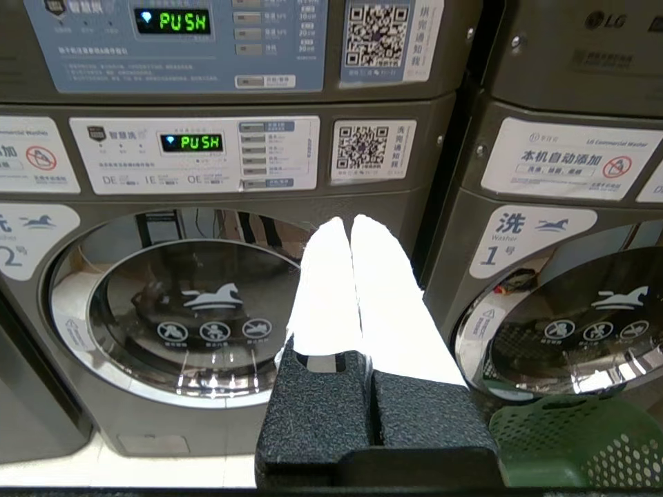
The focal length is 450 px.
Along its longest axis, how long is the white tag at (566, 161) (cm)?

19.0 centimeters

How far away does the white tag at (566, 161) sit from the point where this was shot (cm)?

56.0 centimeters

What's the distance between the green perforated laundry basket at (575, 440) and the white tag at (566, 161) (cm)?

89.6 centimeters

